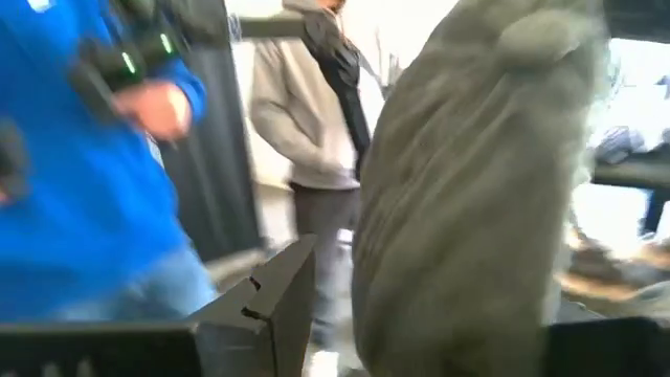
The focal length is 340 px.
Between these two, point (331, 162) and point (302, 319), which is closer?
point (302, 319)

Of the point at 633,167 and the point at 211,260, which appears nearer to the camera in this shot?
the point at 633,167

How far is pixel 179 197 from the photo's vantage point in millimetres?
2096

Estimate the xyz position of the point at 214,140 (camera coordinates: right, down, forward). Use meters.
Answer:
(-0.796, -0.306, 2.107)

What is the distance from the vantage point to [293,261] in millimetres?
83

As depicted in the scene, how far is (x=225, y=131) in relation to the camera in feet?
6.995

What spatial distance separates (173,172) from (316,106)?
1474 millimetres

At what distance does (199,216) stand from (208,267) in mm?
394

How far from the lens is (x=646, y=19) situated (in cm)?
13.9

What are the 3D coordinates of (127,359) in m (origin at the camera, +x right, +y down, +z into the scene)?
(-0.022, 0.018, 0.035)

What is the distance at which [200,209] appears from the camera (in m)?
2.192

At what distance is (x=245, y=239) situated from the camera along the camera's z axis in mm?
2445

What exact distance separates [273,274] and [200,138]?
218.3 cm

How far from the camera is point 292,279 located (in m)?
0.074

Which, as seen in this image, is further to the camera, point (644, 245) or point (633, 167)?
point (633, 167)

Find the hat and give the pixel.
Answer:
[471, 178]

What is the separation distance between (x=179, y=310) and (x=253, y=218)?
1.906m

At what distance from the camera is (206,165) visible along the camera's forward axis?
212.9cm
